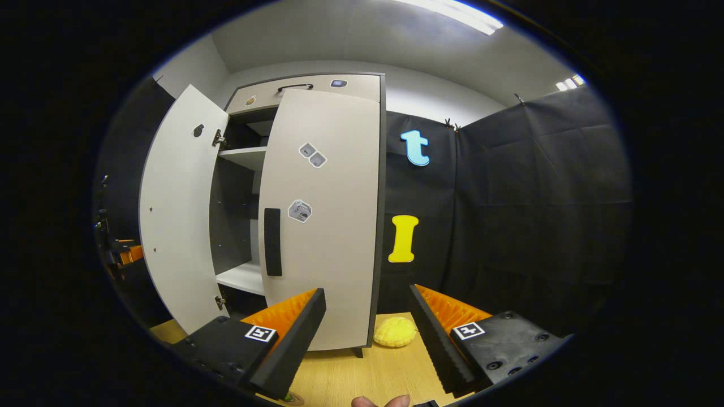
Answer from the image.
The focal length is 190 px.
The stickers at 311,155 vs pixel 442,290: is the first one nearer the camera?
Yes.

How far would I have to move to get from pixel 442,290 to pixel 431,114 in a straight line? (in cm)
153.9 cm.

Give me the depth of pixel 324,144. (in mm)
390 mm.

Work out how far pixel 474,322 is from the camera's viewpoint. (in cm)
6.4 cm.

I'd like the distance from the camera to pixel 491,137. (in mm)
855 mm.

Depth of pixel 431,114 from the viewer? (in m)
1.239 m.

